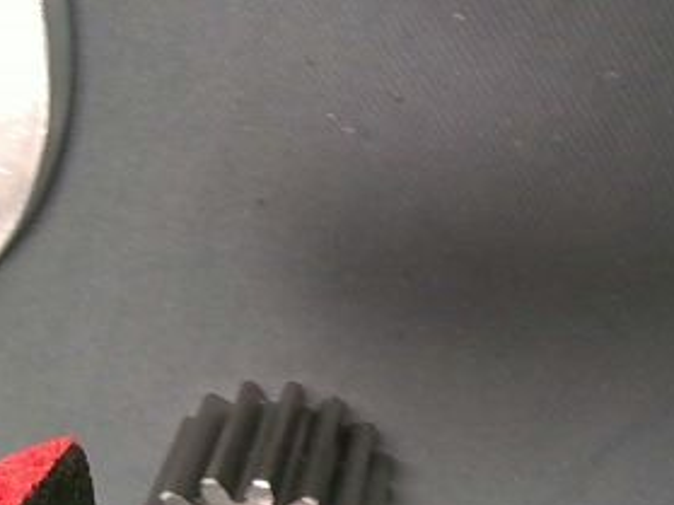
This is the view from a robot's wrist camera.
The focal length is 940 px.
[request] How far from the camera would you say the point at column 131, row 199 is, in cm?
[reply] 15.6 cm
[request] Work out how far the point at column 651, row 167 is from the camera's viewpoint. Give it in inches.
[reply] 5.4 in
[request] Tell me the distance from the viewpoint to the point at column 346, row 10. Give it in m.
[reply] 0.133 m
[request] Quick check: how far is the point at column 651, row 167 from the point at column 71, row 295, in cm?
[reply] 10.1 cm
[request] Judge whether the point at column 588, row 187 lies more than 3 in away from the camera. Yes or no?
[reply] yes
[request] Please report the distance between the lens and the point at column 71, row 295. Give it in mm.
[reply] 170 mm
